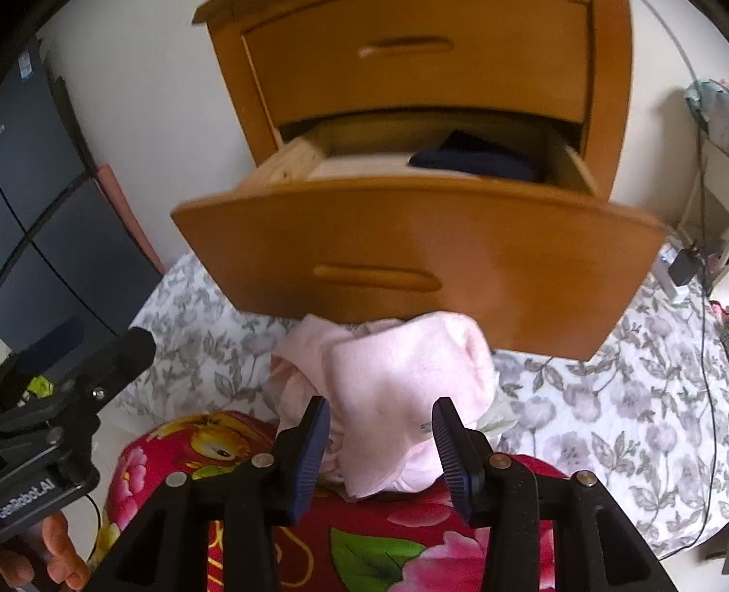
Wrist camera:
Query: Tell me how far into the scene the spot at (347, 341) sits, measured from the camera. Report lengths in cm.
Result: 19.7
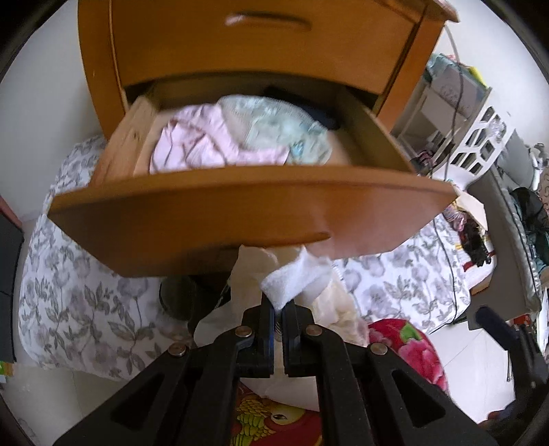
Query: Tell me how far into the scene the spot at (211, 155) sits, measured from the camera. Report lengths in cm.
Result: 21.7
